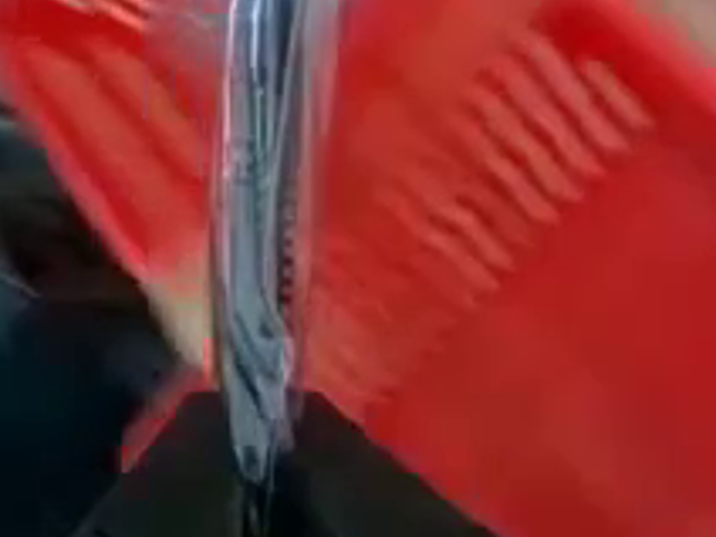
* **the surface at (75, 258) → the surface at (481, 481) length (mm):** 136
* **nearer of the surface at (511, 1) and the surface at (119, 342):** surface at (511, 1)
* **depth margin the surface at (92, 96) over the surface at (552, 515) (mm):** 45
